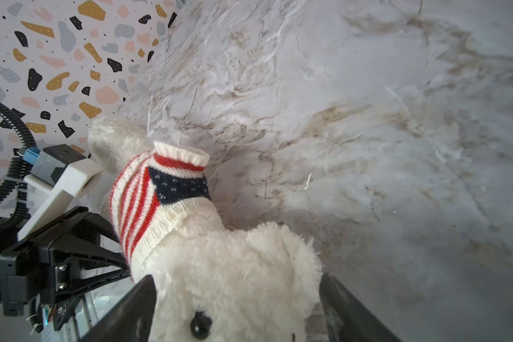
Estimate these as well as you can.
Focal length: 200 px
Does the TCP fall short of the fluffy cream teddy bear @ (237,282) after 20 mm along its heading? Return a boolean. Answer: false
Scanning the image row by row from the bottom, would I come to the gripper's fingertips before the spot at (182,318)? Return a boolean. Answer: False.
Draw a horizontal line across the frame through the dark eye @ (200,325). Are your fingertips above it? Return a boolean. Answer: True.
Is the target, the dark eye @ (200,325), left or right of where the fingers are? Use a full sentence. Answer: To center on the dark eye @ (200,325), the arm must translate left.
